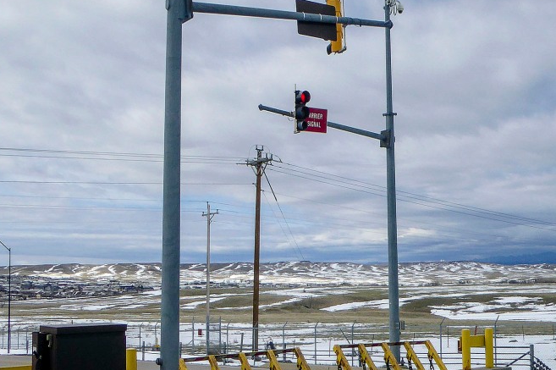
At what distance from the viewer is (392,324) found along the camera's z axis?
1961 centimetres

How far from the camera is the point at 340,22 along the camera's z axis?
13575 mm

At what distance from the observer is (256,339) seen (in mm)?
36309

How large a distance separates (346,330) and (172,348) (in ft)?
126

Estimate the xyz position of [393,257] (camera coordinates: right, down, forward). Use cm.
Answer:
(309, 195, 2020)

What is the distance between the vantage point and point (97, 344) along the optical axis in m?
10.1

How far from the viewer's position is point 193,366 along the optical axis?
98.6ft

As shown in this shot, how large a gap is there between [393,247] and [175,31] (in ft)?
34.9

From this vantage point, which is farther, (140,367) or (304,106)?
(140,367)

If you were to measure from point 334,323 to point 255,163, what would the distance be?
26058 mm

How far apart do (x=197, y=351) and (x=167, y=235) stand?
91.8 feet

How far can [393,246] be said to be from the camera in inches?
790

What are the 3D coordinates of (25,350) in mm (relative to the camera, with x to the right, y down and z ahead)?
(-15523, 10213, 45080)

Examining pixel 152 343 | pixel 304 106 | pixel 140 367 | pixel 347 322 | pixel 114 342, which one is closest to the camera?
pixel 114 342

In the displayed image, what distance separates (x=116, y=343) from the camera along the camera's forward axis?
33.7ft

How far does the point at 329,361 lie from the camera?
103 feet

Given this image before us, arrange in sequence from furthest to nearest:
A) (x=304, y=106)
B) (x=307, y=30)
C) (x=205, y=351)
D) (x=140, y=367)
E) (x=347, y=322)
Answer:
(x=347, y=322) > (x=205, y=351) > (x=140, y=367) > (x=304, y=106) > (x=307, y=30)

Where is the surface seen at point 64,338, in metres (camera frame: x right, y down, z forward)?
(-2.85, 2.04, 9.81)

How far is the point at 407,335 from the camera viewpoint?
147 feet

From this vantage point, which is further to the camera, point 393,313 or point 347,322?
point 347,322

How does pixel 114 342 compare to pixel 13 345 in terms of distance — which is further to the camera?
pixel 13 345

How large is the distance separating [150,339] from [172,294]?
3993 cm

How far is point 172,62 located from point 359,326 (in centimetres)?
4558
